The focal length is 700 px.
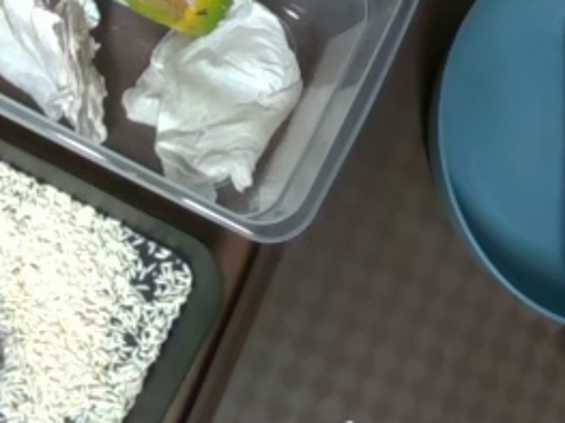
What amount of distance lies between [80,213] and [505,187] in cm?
22.8

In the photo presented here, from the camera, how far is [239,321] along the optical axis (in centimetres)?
35.1

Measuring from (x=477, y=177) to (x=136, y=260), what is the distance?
188mm

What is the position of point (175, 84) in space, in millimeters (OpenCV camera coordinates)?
(-50, -60, 326)

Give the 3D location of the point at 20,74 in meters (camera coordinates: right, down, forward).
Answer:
(-0.117, -0.062, 0.310)

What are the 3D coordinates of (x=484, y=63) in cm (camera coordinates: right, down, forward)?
(11.1, -8.2, 38.1)

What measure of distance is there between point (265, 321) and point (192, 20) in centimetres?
15.3

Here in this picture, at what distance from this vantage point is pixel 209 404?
0.35 meters

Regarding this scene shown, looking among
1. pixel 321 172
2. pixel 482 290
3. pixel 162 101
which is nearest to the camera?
pixel 321 172

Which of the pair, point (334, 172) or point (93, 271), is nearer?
point (334, 172)

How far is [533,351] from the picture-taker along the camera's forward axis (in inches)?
15.53

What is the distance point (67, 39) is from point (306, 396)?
207 mm

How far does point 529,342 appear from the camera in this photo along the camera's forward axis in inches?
15.51

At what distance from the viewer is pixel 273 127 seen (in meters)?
0.34

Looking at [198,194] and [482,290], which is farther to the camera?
[482,290]

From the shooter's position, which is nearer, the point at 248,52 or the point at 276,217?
the point at 276,217

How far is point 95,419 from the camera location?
33.4 cm

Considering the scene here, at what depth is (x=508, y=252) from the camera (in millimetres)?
382

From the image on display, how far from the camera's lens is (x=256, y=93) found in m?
0.33

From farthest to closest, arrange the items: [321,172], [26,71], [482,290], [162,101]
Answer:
[482,290] → [162,101] → [26,71] → [321,172]

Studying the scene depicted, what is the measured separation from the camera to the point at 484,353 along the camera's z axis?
387mm

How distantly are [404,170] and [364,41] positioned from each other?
0.332 ft

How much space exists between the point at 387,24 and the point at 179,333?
0.18 m
